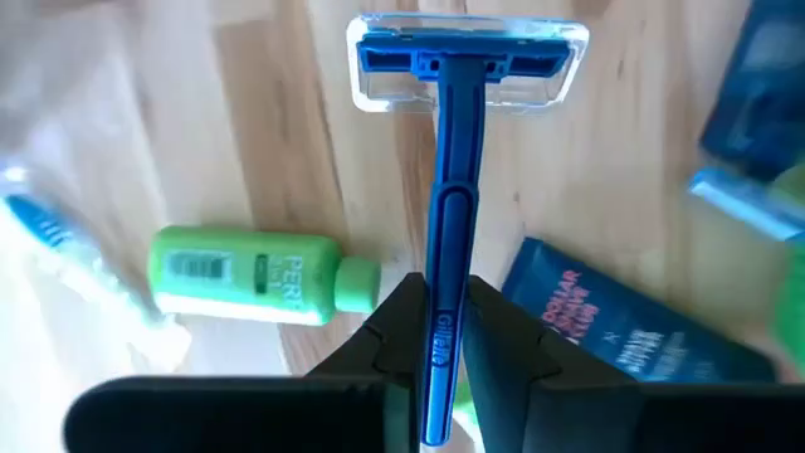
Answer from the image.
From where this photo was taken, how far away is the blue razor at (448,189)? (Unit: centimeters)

Roughly 8.5 centimeters.

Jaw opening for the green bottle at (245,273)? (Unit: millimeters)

Roughly 39 millimeters.

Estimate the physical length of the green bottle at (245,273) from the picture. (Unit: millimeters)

I'd say 100 millimeters.

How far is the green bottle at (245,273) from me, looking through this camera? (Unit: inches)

6.6 inches or so.

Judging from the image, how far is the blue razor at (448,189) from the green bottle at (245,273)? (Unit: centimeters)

Around 11.4 centimeters.

